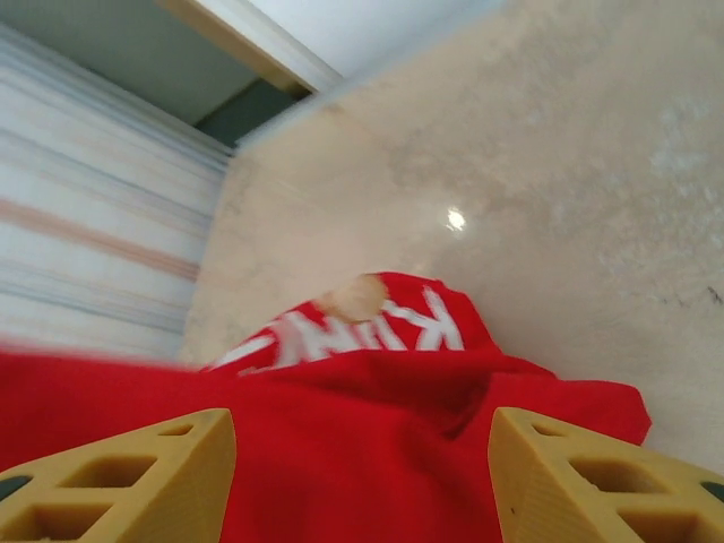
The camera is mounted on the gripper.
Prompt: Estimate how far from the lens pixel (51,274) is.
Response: 0.710 m or so.

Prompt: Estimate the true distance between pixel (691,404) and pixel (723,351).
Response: About 0.035 m, straight-line.

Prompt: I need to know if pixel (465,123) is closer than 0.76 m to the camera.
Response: Yep.

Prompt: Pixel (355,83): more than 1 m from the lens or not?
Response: Nope.

